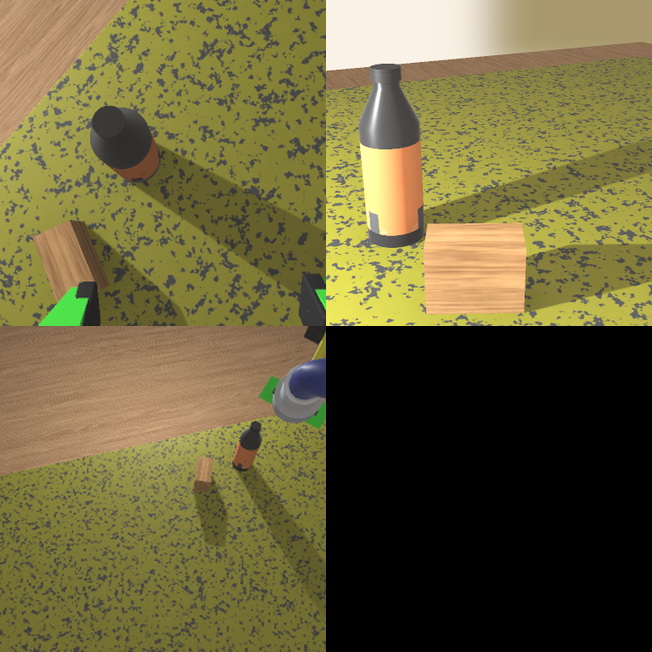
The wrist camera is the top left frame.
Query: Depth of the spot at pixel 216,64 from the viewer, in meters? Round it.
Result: approx. 0.58 meters
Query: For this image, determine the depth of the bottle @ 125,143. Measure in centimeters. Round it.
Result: approx. 41 centimeters
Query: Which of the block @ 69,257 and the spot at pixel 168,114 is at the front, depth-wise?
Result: the block @ 69,257
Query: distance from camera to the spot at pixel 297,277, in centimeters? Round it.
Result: approx. 53 centimeters
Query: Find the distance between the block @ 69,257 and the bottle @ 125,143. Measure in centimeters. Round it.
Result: approx. 16 centimeters
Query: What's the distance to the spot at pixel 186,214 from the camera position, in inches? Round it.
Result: approx. 22 inches
